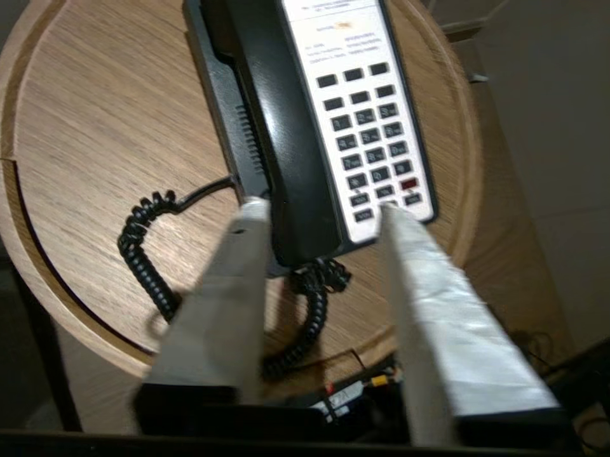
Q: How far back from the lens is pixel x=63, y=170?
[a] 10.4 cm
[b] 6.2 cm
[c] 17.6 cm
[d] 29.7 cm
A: [d]
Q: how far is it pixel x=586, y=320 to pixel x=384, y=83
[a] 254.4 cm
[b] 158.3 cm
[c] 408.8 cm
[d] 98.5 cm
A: [d]
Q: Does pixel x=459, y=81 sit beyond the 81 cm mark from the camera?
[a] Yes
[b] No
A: [b]
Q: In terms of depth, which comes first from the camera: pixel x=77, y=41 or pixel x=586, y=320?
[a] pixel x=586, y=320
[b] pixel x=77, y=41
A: [b]
